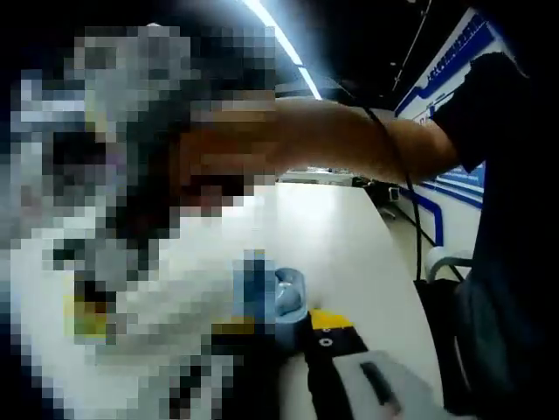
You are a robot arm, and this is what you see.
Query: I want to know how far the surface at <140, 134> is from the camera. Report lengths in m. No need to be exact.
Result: 0.06 meters.
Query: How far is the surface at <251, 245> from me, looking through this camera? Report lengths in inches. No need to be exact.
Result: 9 inches.
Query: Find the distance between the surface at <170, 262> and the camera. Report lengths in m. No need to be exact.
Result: 0.18 meters.
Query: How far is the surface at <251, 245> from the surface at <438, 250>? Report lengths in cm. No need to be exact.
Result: 46 centimeters.
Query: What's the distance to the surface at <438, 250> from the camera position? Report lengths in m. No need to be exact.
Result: 0.35 meters.
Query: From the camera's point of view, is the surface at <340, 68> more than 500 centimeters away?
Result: No.
